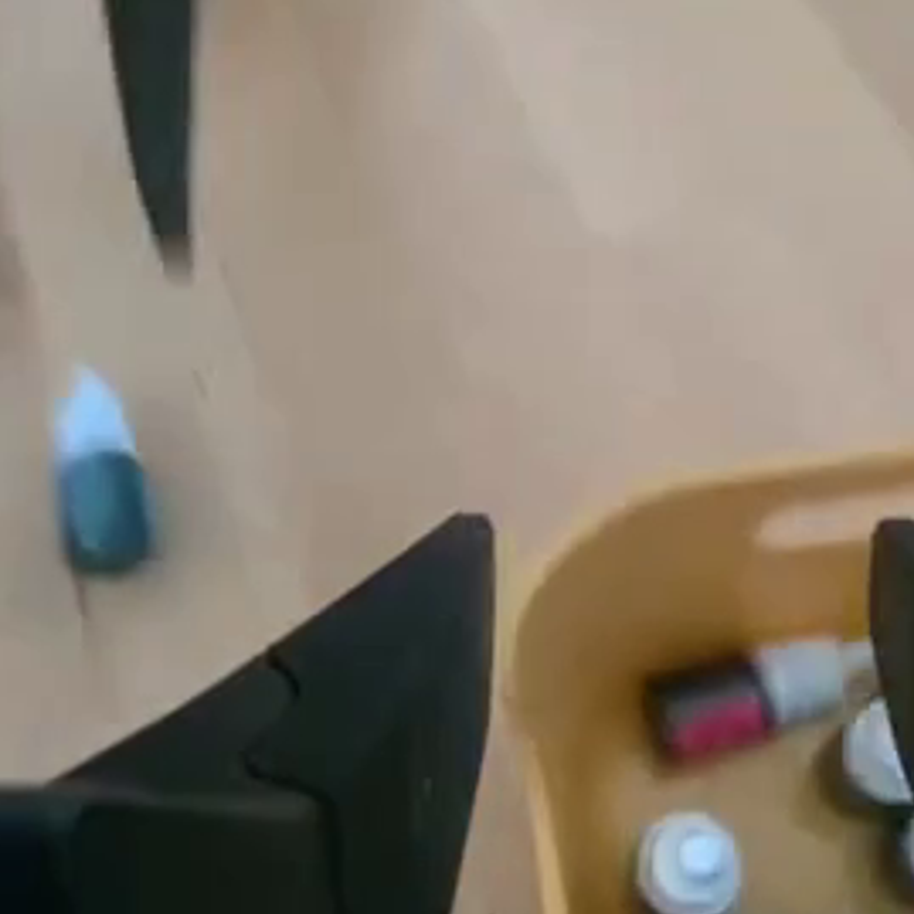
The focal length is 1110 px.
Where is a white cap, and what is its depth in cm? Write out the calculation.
Position in the image: (688, 851)
Edge pixels: (637, 869), (739, 869)
Size in pixels = 739 - 637 = 102 px
Actual size ≈ 1.7 cm
Depth = focal length × actual size / size in pixels = 1110 × 1.7 / 102 = 18.5 cm
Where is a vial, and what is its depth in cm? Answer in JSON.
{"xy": [725, 701], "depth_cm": 21.8}
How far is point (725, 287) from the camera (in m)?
0.287
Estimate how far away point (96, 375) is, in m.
0.270
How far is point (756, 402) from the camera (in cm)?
27.1
